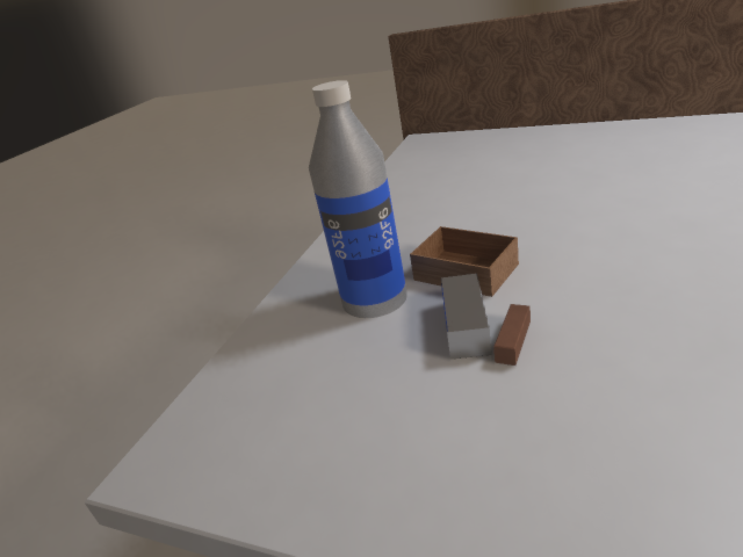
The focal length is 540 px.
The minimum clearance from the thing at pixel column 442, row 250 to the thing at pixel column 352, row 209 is 15 mm.
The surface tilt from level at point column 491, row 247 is 90 degrees.
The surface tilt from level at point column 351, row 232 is 90 degrees.
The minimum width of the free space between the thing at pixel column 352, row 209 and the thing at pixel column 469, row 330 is 40 mm.
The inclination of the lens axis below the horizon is 31 degrees.
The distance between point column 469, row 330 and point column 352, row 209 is 142 mm.
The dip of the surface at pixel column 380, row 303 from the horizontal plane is 89 degrees.
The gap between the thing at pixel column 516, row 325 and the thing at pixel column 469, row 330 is 5 mm.
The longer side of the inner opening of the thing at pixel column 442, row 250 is 85 mm.
